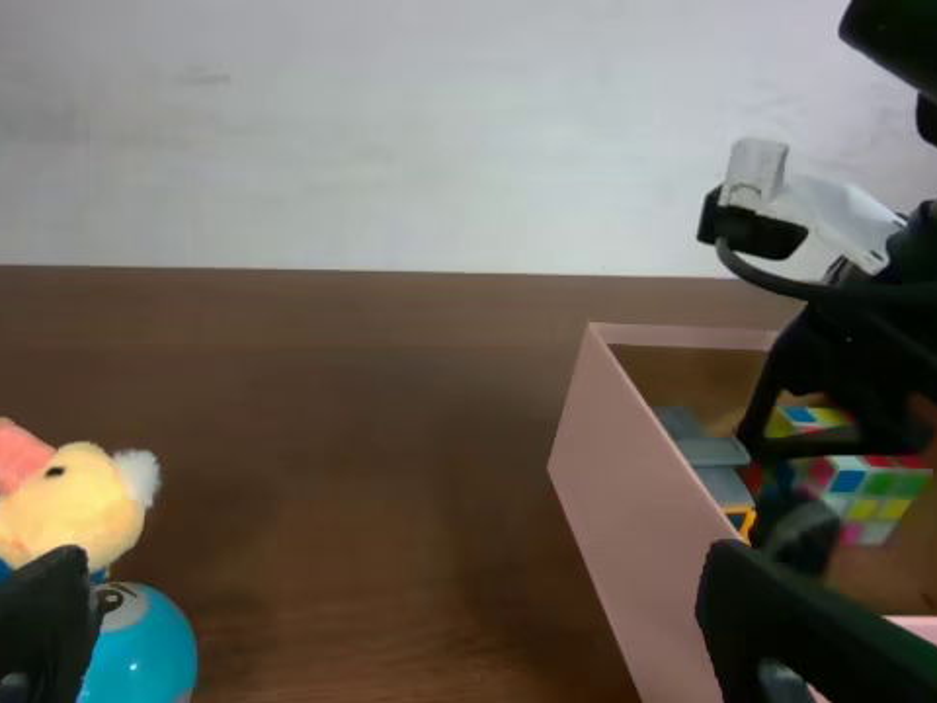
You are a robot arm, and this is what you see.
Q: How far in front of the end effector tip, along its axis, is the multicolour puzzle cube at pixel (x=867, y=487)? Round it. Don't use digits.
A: twenty centimetres
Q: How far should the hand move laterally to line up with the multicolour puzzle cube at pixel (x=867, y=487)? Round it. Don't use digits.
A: right by twenty-five centimetres
